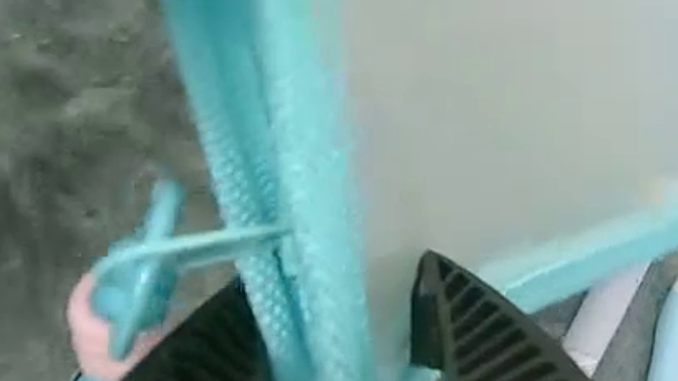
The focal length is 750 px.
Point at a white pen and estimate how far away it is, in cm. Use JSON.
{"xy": [600, 315], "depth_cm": 22.7}
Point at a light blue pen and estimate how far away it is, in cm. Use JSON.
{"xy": [673, 337], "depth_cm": 23.9}
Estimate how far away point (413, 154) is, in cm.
15.6
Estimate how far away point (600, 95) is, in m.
0.194
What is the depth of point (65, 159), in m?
0.180
